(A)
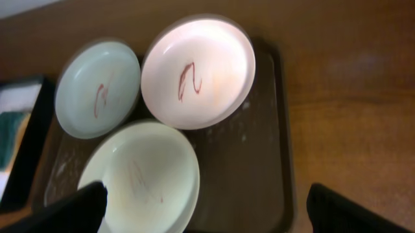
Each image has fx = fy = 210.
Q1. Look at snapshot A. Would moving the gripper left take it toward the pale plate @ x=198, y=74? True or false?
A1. true

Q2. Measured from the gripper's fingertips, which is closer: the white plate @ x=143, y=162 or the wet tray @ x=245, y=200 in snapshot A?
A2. wet tray

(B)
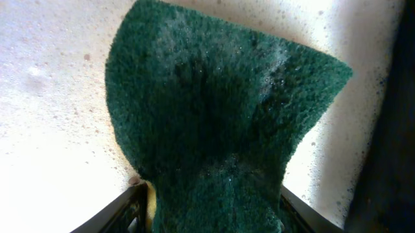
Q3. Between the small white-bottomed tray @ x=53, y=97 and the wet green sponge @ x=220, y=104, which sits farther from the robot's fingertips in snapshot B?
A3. small white-bottomed tray

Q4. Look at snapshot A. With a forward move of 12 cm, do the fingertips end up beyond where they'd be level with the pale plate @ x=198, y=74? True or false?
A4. false

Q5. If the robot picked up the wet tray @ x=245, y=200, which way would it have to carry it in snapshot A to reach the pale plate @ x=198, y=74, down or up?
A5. up

